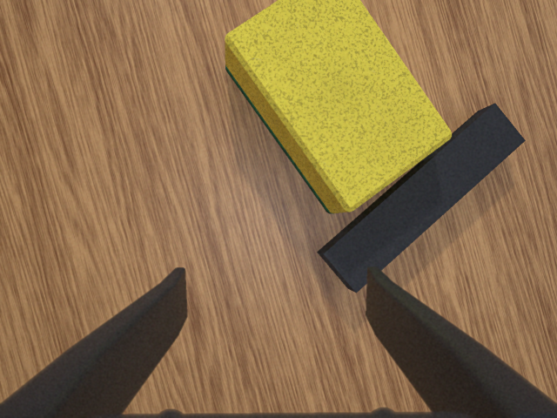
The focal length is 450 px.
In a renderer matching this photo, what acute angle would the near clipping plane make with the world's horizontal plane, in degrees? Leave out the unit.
7
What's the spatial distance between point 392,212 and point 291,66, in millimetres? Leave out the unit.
83
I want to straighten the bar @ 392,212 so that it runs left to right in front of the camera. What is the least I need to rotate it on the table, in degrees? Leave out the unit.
40
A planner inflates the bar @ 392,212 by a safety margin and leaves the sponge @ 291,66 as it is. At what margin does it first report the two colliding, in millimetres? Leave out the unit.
5
